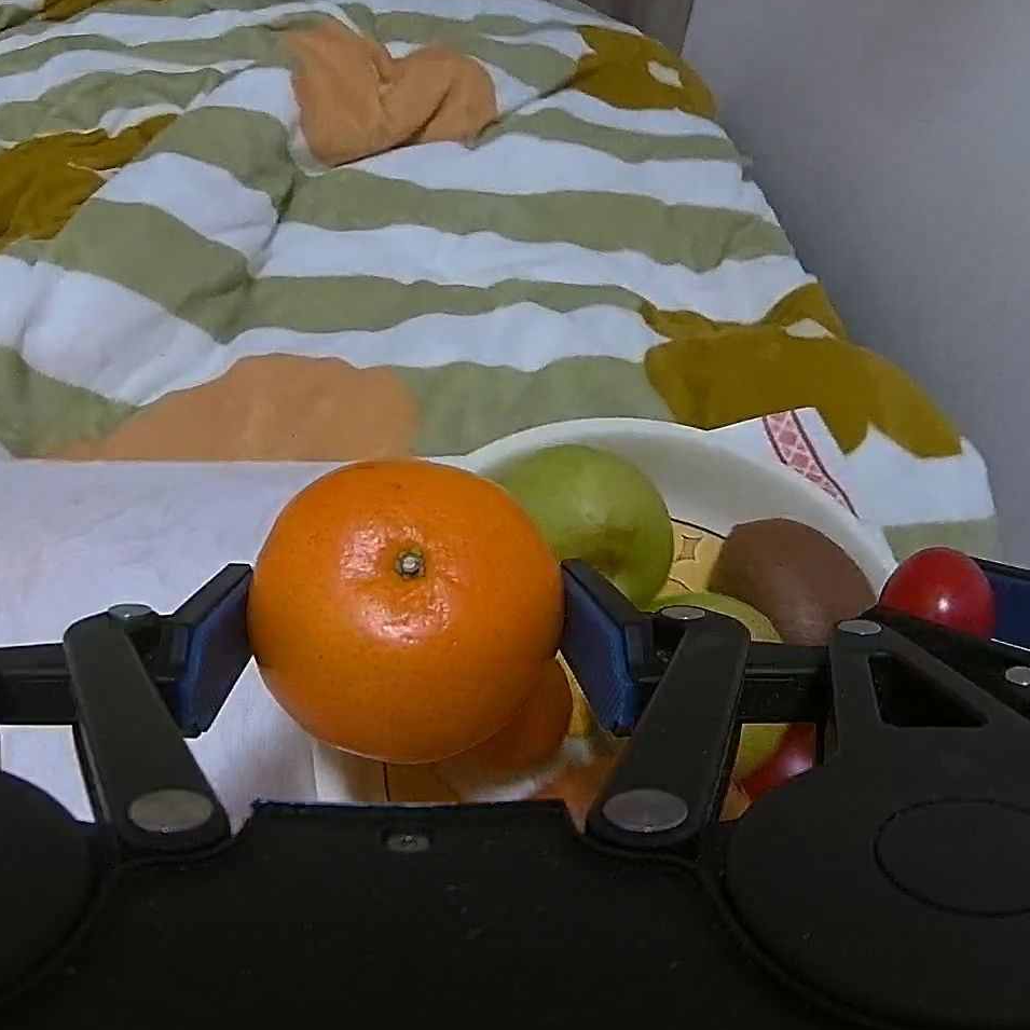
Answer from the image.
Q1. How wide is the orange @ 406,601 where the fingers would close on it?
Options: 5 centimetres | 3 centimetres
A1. 5 centimetres

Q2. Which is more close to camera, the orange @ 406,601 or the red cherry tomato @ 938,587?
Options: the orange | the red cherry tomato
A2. the orange

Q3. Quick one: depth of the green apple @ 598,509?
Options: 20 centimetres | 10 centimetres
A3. 20 centimetres

